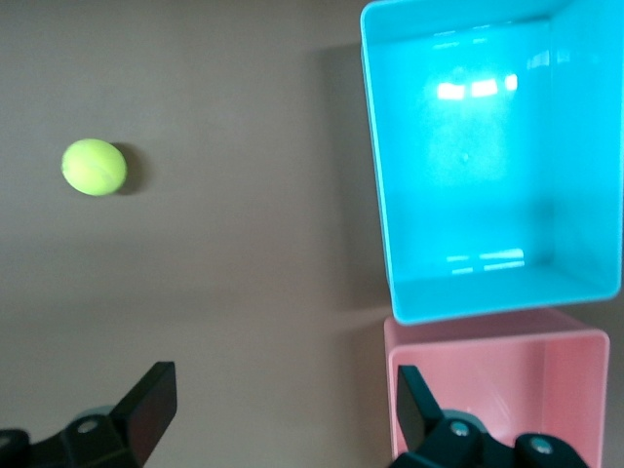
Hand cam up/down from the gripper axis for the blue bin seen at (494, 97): Up
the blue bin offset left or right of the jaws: Right: 23.3 cm
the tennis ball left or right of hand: Left
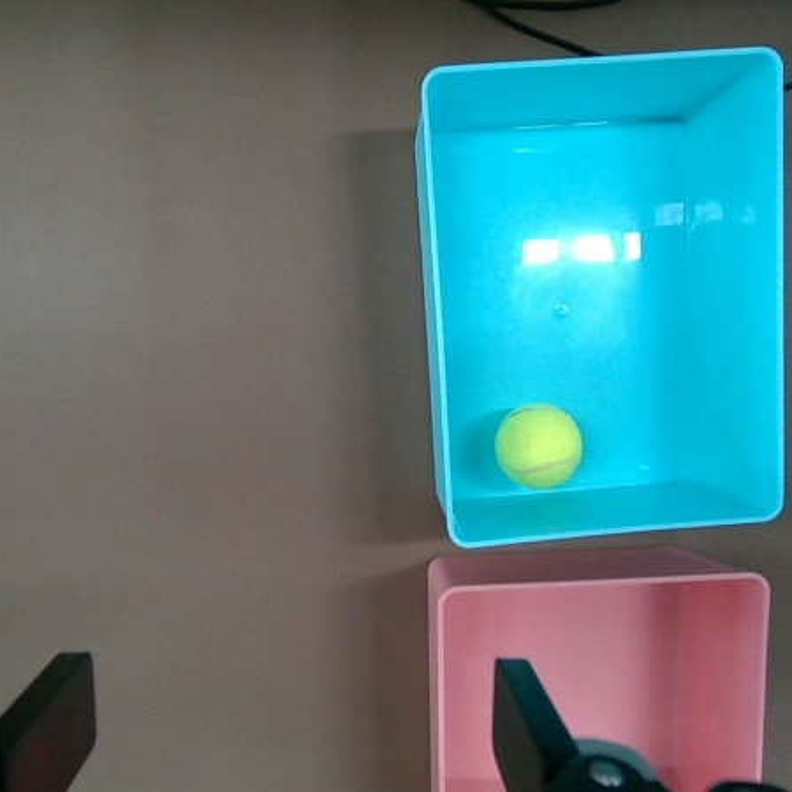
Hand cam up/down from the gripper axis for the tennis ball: Up
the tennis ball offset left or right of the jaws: Right: 16.0 cm
